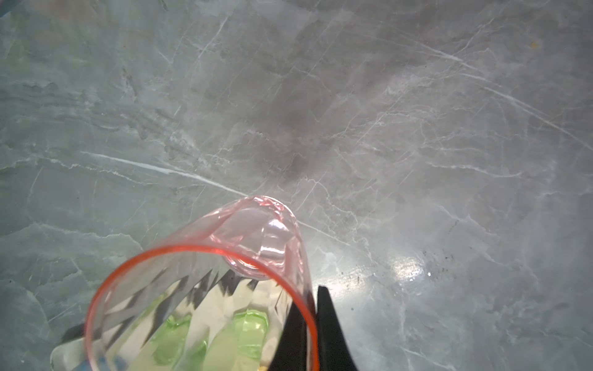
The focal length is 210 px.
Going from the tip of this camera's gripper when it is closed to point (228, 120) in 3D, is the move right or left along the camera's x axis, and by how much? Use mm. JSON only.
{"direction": "left", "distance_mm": 89}

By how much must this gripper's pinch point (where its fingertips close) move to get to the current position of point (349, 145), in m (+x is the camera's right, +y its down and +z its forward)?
(0.042, -0.083, 0.120)

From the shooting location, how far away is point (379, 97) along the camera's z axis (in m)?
0.206

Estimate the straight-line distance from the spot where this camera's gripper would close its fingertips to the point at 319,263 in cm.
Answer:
14.6

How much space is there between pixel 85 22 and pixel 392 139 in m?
0.364

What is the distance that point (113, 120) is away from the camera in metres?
0.247

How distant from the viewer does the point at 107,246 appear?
271 mm

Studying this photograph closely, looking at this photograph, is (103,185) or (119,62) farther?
(103,185)

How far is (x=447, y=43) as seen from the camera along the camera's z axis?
0.192 meters

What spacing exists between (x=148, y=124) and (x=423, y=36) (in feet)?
0.999

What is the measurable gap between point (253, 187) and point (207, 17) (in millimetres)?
174

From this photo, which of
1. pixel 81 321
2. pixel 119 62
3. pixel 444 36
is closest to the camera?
pixel 444 36

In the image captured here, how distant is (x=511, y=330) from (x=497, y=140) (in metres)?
0.185

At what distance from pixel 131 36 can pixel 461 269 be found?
428 millimetres

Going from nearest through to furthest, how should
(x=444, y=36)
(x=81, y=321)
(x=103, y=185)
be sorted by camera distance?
1. (x=444, y=36)
2. (x=103, y=185)
3. (x=81, y=321)

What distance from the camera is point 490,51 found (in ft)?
0.617

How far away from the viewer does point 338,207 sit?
224 millimetres

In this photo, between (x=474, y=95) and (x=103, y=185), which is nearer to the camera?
(x=474, y=95)

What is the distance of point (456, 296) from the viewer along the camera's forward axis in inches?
8.62

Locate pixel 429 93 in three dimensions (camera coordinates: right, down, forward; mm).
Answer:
(114, -76, 199)

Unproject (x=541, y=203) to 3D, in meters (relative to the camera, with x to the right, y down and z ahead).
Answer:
(0.221, 0.022, 0.198)

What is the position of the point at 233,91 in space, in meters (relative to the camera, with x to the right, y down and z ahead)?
(-0.083, -0.088, 0.224)

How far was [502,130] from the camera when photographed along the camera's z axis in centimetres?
19.5

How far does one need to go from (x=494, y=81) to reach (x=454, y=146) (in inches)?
2.48

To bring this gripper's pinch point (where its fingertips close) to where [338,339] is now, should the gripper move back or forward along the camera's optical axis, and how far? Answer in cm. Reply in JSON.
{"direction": "back", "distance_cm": 3.0}

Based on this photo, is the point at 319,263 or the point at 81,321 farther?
the point at 81,321

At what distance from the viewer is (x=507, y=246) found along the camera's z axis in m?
0.206
